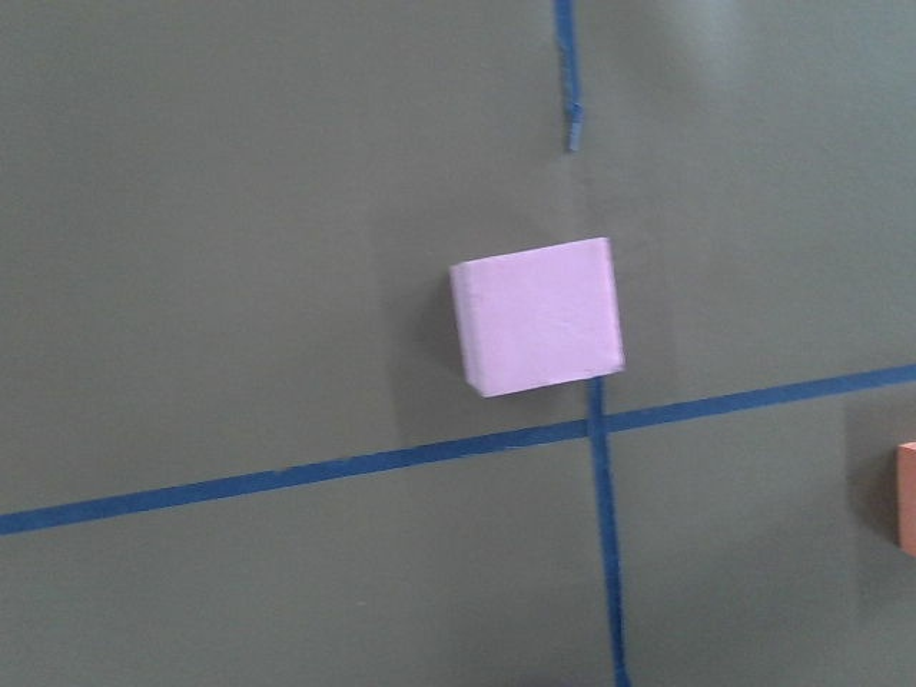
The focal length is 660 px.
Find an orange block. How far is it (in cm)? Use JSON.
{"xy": [908, 450], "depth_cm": 37.6}
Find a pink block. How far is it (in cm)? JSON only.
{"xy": [538, 322], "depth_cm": 29.1}
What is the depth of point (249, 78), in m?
0.328
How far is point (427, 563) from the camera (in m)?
0.352
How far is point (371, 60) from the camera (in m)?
0.333
